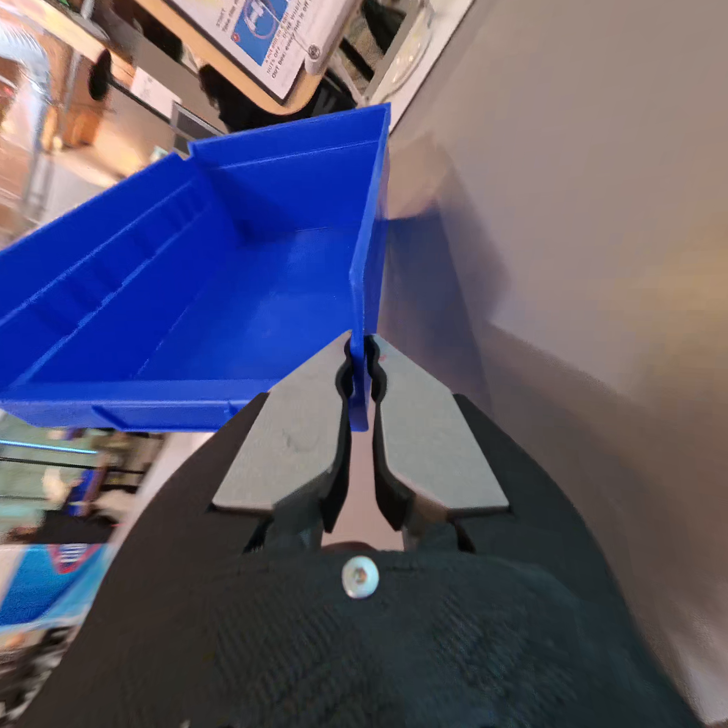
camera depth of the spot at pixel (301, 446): 78 mm
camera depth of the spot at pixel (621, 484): 127 mm
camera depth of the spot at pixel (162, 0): 315 mm
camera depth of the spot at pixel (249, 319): 261 mm
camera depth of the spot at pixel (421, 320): 252 mm
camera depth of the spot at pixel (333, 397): 94 mm
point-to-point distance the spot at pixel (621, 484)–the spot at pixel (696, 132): 171 mm
